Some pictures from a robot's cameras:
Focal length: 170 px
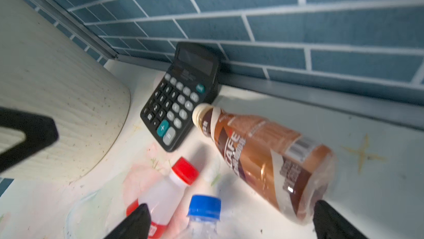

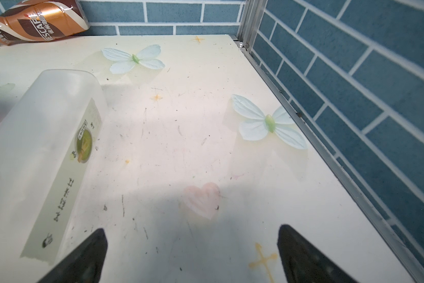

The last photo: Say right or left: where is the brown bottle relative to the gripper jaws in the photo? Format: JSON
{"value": "left"}
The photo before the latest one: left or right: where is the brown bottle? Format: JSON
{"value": "right"}
